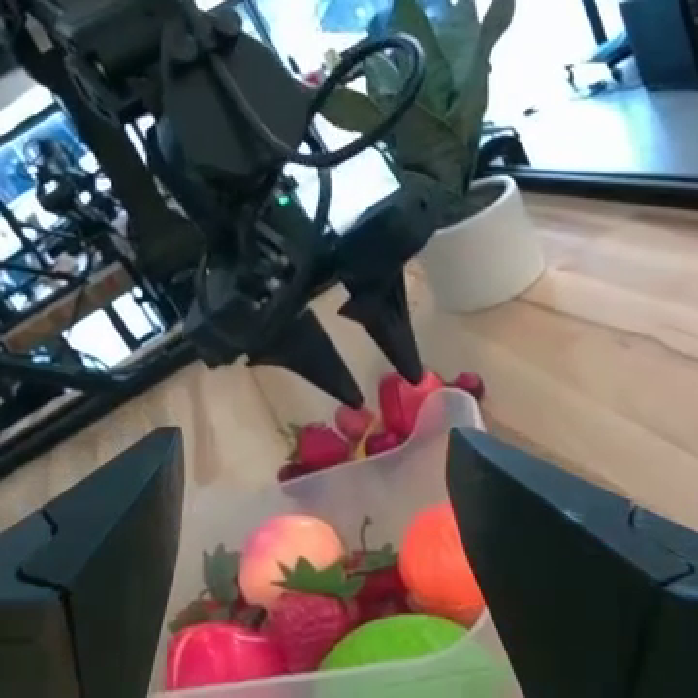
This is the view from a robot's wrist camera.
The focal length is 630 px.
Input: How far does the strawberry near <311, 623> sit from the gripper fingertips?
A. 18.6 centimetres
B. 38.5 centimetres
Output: A
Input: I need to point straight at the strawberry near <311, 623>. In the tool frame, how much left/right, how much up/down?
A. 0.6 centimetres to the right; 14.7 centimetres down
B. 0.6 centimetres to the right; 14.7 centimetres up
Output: A
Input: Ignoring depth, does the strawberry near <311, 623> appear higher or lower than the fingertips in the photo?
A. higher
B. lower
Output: B
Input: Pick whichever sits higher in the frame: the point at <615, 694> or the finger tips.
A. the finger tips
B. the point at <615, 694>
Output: A
